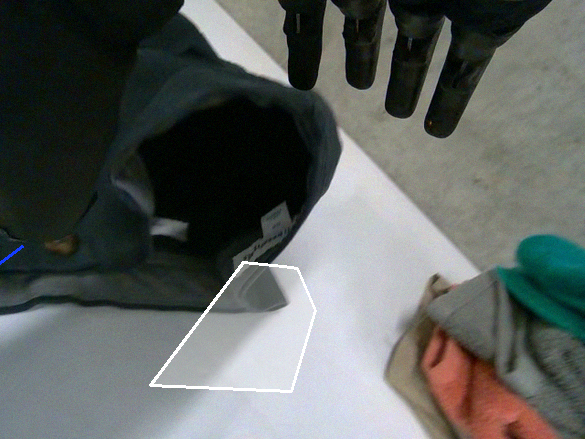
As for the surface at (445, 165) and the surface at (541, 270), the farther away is the surface at (445, 165).
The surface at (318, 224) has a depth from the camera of sixteen inches.
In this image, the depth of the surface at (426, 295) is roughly eighteen inches.
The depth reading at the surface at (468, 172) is twenty-five inches.
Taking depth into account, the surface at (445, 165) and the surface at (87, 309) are twenty-four inches apart.
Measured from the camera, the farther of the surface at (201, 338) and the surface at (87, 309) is the surface at (201, 338).
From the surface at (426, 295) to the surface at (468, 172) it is eleven inches.
